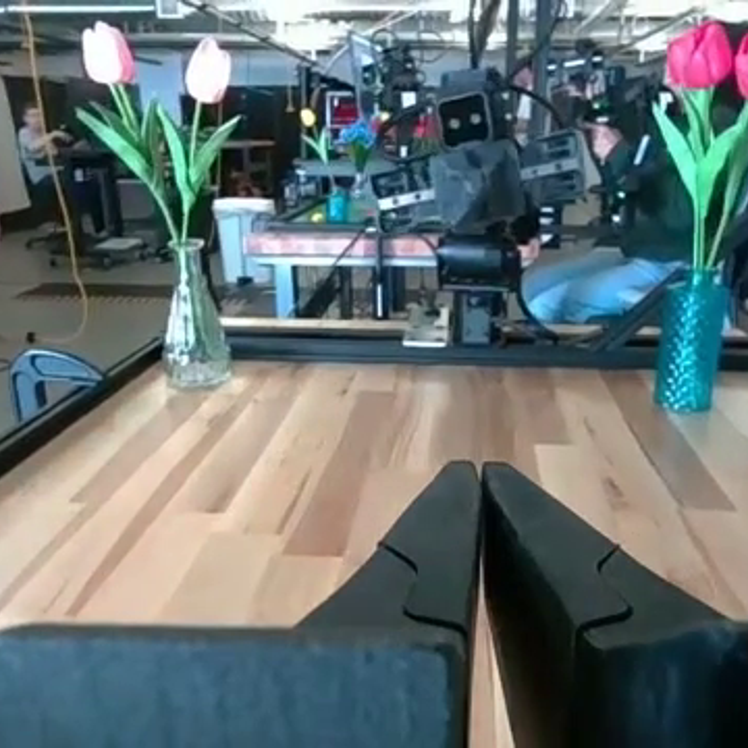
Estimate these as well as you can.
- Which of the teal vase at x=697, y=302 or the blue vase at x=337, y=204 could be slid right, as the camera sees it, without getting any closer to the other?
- The teal vase.
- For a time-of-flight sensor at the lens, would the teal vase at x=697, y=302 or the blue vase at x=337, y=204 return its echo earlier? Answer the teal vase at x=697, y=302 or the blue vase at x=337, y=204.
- The teal vase.
